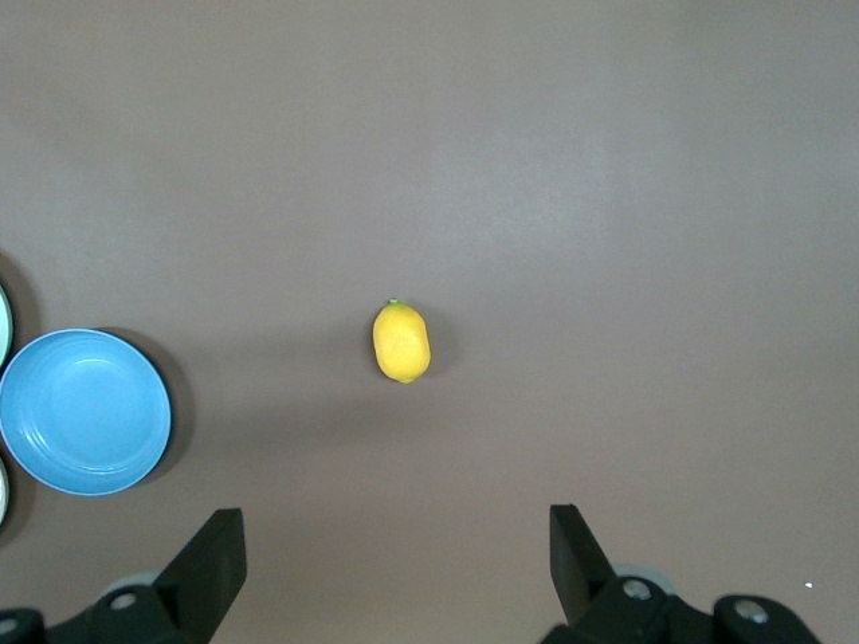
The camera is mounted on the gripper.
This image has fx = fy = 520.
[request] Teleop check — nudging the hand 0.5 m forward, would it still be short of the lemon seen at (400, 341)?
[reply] no
